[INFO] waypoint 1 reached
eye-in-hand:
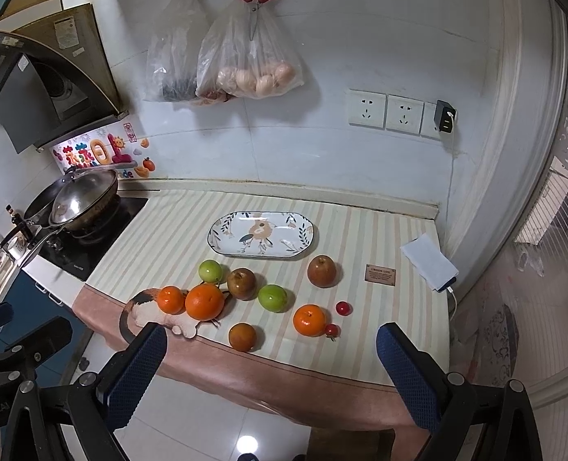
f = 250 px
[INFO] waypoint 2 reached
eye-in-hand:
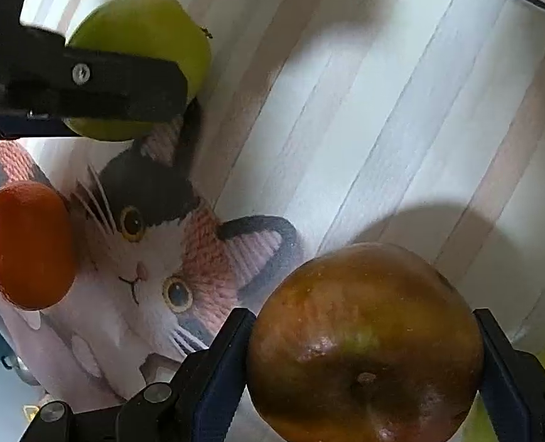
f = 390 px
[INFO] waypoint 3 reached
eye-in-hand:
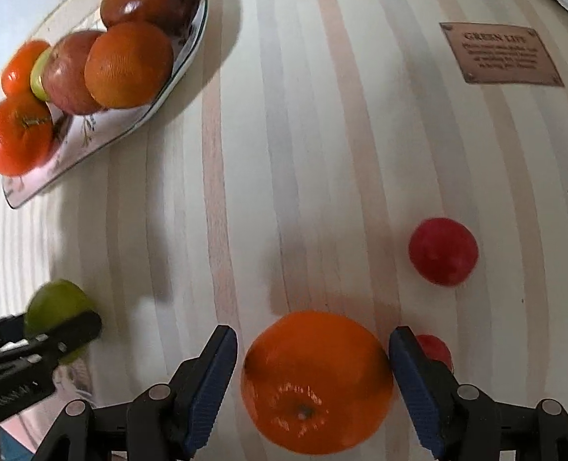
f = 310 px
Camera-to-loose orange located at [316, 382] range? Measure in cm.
9.4 centimetres

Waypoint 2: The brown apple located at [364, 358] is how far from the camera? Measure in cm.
8.2 centimetres

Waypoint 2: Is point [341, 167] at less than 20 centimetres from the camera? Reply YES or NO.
YES

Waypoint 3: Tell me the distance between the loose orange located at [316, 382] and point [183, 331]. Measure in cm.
9.9 centimetres

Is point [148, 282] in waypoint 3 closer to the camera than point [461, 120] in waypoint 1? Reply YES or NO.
YES

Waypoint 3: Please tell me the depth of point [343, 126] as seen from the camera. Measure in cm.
14.8 centimetres

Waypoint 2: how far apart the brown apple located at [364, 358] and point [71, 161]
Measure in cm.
18.0 centimetres

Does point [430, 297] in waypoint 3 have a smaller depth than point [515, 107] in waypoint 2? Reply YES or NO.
NO

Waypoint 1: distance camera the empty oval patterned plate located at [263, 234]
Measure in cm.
67.0 centimetres

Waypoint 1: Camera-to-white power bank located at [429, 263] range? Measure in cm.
54.5 centimetres

